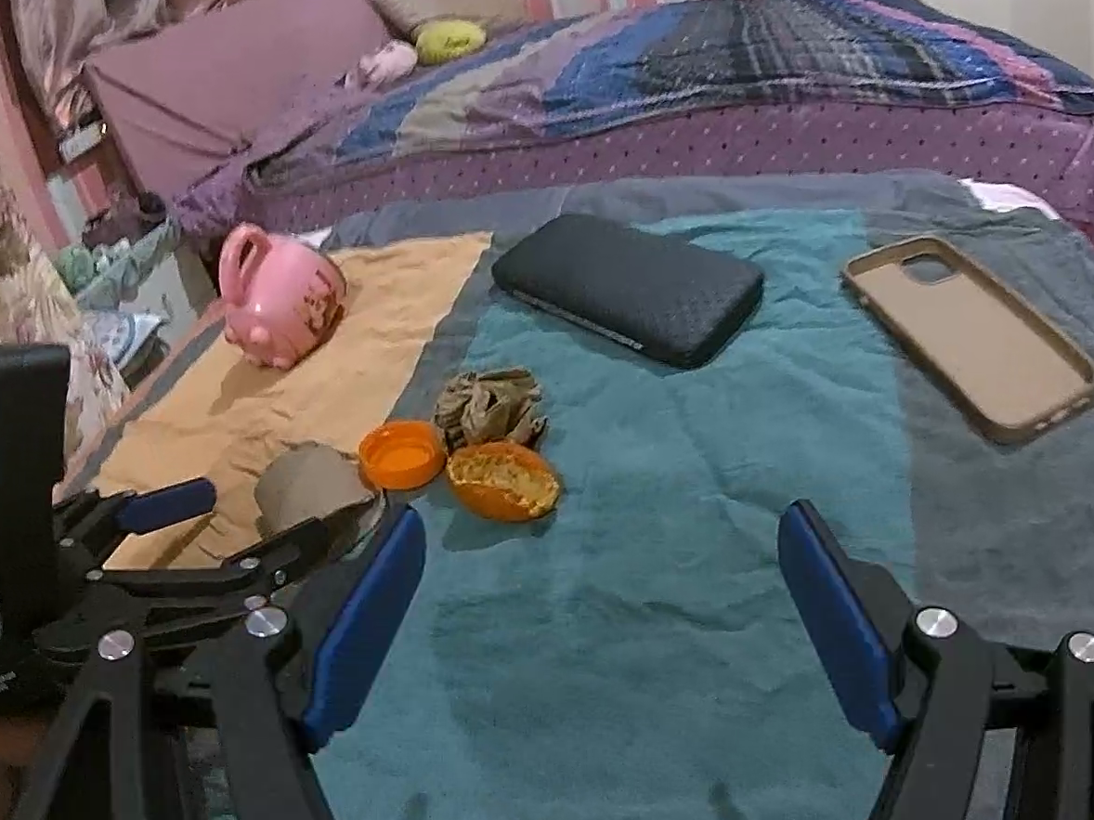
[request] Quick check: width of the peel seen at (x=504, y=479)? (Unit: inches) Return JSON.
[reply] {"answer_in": 1.7}
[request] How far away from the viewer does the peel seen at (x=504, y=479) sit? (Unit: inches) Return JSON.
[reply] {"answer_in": 8.3}
